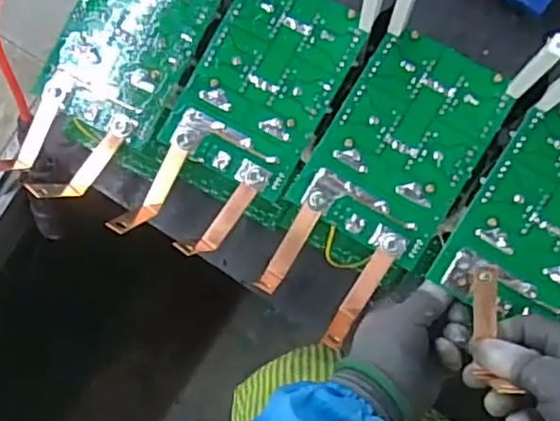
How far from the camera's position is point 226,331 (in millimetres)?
1324

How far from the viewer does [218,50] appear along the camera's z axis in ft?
1.680

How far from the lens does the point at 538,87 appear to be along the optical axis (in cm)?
48.0

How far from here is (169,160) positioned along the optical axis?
1.656 ft

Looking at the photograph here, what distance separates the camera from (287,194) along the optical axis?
1.625 ft

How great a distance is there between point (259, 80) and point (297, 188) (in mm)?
94

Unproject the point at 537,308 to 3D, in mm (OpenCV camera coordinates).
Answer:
(187, 72, 470)

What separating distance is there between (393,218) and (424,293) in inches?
2.40

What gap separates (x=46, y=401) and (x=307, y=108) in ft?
3.568

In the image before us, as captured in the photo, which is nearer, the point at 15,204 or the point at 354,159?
the point at 354,159

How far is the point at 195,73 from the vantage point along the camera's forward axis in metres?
0.512

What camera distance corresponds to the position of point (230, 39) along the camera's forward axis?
51.3 centimetres

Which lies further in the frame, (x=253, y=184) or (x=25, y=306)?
(x=25, y=306)

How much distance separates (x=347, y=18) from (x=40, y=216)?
39.8 centimetres

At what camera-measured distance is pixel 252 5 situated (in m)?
0.514

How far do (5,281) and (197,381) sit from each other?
45.9cm

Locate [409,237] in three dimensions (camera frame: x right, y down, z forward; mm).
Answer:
(98, 21, 485)

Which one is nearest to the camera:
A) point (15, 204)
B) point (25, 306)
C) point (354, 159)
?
point (354, 159)

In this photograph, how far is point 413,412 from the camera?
44.9 centimetres

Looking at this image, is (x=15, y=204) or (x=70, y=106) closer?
(x=70, y=106)

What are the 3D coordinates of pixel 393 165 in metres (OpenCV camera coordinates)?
(0.087, -0.035, 0.496)

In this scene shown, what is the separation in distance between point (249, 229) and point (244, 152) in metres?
0.146

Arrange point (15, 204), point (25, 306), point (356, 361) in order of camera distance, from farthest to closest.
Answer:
point (25, 306)
point (15, 204)
point (356, 361)
